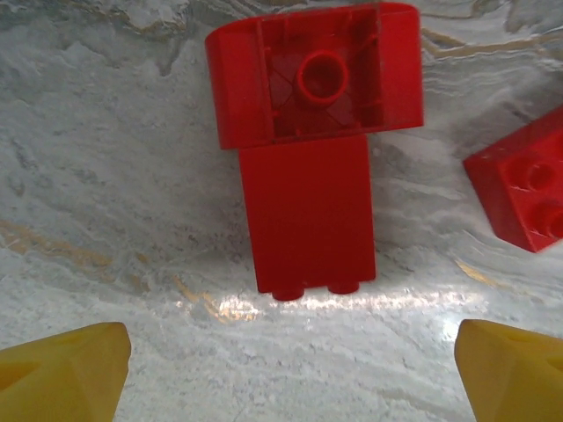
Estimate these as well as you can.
(1) After releasing the red lego near (516, 173), which way in the camera image should the wrist move to get to the red plastic brick near (308, 195), left or right?
Solution: left
(2) After rotating the image a quarter turn to the right, would the red lego near (516, 173) sit above or below the red plastic brick near (308, 195)?
Solution: below
